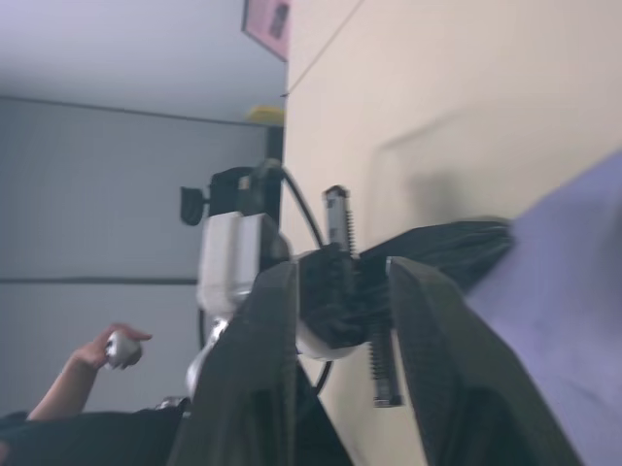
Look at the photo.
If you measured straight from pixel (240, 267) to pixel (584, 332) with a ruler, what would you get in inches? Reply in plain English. A straight line from pixel (240, 267) to pixel (584, 332) would be 5.2 in long.
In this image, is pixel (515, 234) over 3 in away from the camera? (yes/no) Yes
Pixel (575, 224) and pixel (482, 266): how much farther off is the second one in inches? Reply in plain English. In this image, pixel (482, 266) is behind pixel (575, 224) by roughly 0.8 in.
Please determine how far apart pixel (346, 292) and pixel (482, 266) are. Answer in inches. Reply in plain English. The real-world distance between pixel (346, 292) and pixel (482, 266) is approximately 2.5 in.
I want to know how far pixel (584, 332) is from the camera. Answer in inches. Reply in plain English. The scene depth at pixel (584, 332) is 5.4 in.
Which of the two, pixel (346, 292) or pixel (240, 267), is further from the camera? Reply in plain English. Depth comparison of pixel (346, 292) and pixel (240, 267): the farther is pixel (346, 292).
